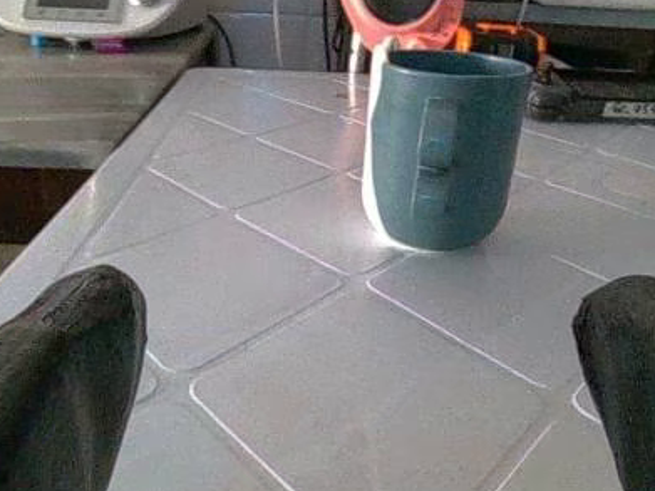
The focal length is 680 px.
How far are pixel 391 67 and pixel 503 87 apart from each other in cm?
5.1

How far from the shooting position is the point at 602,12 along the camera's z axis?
0.775 meters

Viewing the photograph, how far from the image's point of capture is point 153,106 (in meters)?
0.622

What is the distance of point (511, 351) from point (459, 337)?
0.83 inches

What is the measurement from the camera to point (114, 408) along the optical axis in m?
0.087

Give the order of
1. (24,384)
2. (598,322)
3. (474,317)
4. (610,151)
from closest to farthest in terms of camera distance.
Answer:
(24,384) < (598,322) < (474,317) < (610,151)

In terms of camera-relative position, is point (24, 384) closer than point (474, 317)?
Yes

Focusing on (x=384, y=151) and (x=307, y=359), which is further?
(x=384, y=151)

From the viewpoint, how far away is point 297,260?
0.338 metres

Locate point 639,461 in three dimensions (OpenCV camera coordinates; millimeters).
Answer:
(39, 27, 85)

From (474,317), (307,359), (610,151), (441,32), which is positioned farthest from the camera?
(441,32)

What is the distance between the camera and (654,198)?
45.1 cm

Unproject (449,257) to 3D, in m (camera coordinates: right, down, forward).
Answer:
(0.062, 0.006, 0.351)

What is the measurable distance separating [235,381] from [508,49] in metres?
0.561

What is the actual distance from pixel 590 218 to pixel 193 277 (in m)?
0.242

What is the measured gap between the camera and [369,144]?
0.344 meters

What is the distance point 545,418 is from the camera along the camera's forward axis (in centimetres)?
23.7

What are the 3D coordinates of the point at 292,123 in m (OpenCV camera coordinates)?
(-0.031, -0.104, 0.582)

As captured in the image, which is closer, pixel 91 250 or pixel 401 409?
pixel 401 409

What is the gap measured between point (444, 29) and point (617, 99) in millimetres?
212

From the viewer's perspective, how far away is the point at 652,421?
8.2 cm

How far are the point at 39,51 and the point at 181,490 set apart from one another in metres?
0.750

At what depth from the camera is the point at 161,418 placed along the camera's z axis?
0.221 meters
